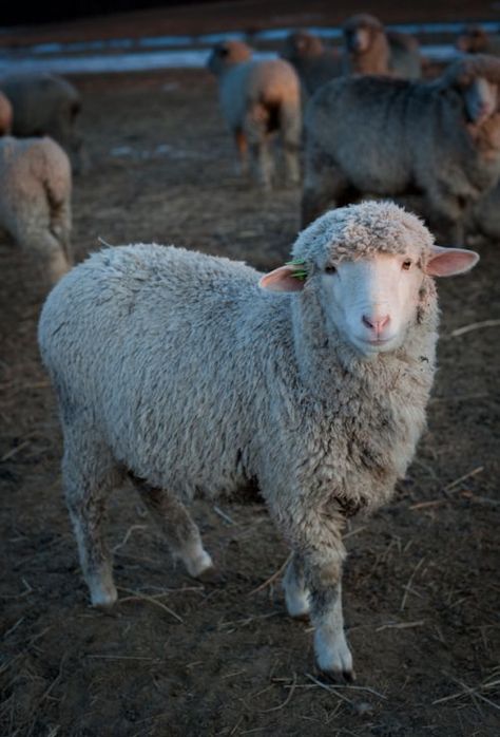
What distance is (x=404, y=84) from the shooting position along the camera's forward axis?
262 inches

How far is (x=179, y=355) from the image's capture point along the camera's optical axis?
3.10 m

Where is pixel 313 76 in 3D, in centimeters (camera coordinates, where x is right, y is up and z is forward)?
(71, 324, 1033)

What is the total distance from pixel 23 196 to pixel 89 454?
3167 millimetres

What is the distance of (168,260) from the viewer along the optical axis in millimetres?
3328

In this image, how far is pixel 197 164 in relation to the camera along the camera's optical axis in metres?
10.1

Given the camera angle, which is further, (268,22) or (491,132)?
(268,22)

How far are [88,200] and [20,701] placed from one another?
6.66 metres

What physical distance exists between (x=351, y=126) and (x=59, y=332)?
3.93 meters

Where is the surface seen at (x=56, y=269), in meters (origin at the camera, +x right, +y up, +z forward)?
(-1.28, 0.65, 6.15)

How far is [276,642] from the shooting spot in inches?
129

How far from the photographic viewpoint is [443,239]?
21.7ft

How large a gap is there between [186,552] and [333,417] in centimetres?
106

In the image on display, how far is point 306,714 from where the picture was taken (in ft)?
9.57

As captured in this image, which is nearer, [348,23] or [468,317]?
[468,317]

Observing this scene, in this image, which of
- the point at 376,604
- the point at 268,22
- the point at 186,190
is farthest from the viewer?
the point at 268,22

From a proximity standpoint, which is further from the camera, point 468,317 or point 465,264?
point 468,317

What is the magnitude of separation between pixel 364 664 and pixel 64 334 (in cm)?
153

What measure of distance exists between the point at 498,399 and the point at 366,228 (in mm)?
2360

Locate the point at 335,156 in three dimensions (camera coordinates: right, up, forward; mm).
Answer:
(624, 1536, 6754)

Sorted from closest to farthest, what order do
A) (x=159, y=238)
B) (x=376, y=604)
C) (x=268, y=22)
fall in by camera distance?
(x=376, y=604)
(x=159, y=238)
(x=268, y=22)

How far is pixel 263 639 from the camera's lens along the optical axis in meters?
3.28

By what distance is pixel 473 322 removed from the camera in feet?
18.4
